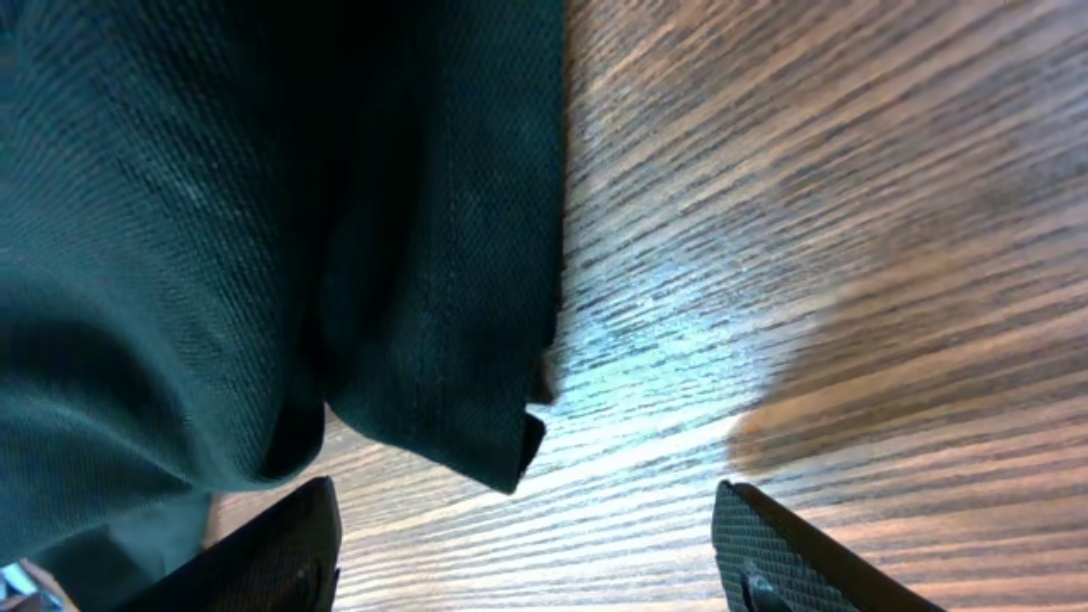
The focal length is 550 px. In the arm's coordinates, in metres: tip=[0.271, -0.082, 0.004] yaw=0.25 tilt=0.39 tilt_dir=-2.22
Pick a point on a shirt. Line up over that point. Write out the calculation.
Shirt: at (510, 446)
Going straight down, the gripper lands at: (566, 428)
Offset right in the image ≈ -0.009 m
Offset up in the image ≈ 0.001 m
Image right, in the arm's axes = (cos(yaw), sin(yaw)) = (cos(0.25), sin(0.25)) = (0.969, 0.247)
Image up, in the arm's axes = (-sin(yaw), cos(yaw)) = (-0.247, 0.969)
Move = offset right * image right + offset up * image up = -0.009 * (0.969, 0.247) + 0.001 * (-0.247, 0.969) = (-0.009, -0.001) m
Goal = tip + move = (0.271, -0.082) + (-0.009, -0.001) = (0.262, -0.083) m
Distance to move = sqrt((-0.009)^2 + (-0.001)^2) = 0.009 m
Lined up before moving (within 0.02 m)? 0.009 < 0.02, so yes
